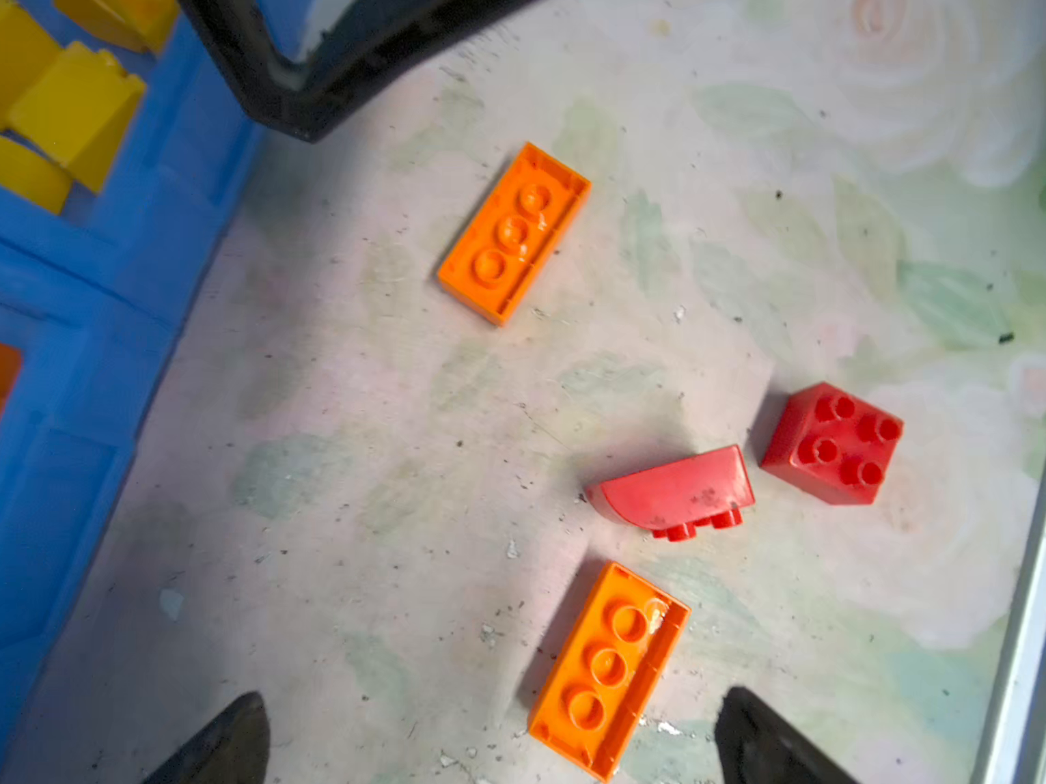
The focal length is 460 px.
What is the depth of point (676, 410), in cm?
18.5
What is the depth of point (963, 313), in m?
0.19
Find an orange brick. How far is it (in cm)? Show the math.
Location: (496, 260)
Edge pixels: (467, 304), (560, 163)
Size in the image = sqrt((560 - 467)**2 + (304 - 163)**2) = 169 px
Real size ~ 6.6 cm
Distance = focal length * real size / size in the image = 460 * 6.6 / 169 = 18.0 cm
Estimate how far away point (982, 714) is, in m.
0.17
